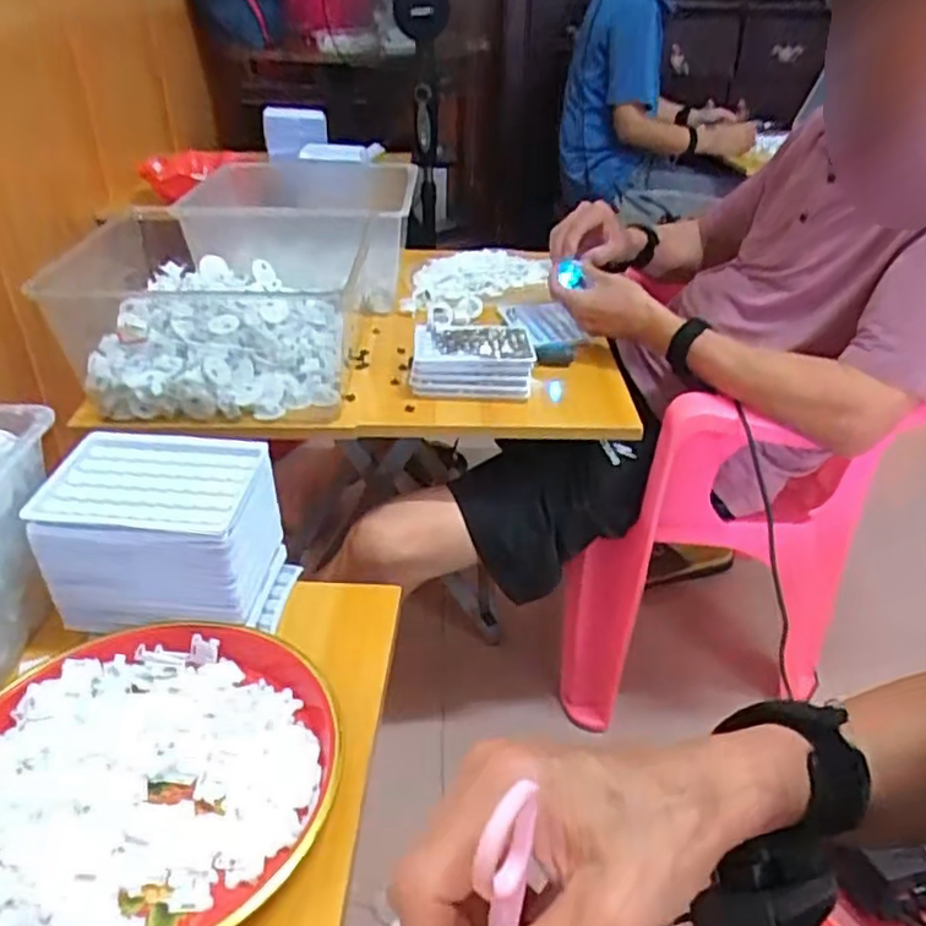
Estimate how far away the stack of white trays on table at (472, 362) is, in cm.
86.9
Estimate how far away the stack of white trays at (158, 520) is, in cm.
53.4
